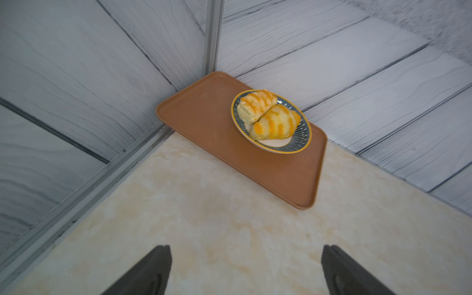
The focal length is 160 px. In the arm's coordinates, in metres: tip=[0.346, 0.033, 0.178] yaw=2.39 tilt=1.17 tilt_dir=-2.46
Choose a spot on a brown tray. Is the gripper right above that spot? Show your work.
Brown tray: pixel (204, 122)
Where the gripper would land: (205, 278)
Error right in the image ~ -0.039 m
Error up in the image ~ 0.262 m
Image right, in the arm's axes = (cos(yaw), sin(yaw)) = (cos(2.39), sin(2.39)) = (-0.731, 0.683)
Image up, in the arm's axes = (-sin(yaw), cos(yaw)) = (-0.683, -0.731)
Move = error right * image right + error up * image up = -0.039 * (-0.731, 0.683) + 0.262 * (-0.683, -0.731) = (-0.150, -0.218) m
Goal = tip + move = (0.346, 0.033) + (-0.150, -0.218) = (0.196, -0.185) m
Length of the move = sqrt((-0.150)**2 + (-0.218)**2) = 0.265 m
Lined up (within 0.02 m)? 0.265 >= 0.02, so no
